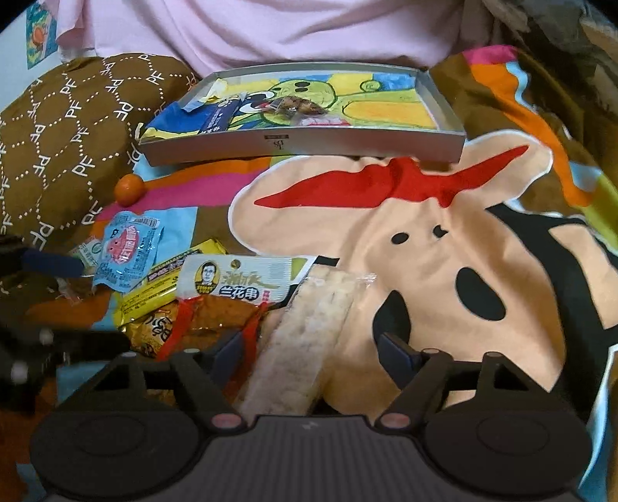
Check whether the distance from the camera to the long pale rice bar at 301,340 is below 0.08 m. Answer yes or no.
No
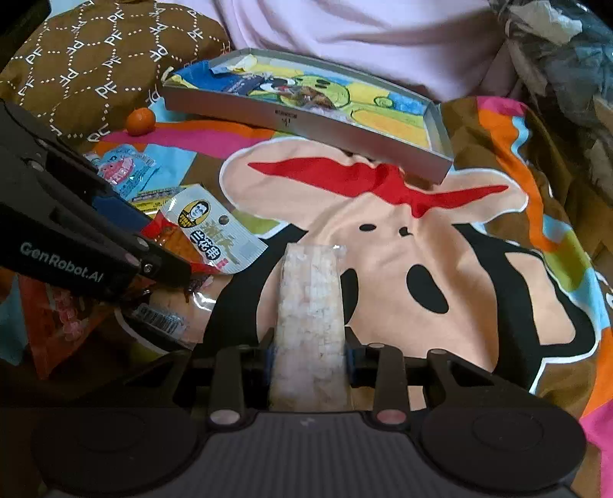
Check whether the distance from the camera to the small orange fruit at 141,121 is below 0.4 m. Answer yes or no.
Yes
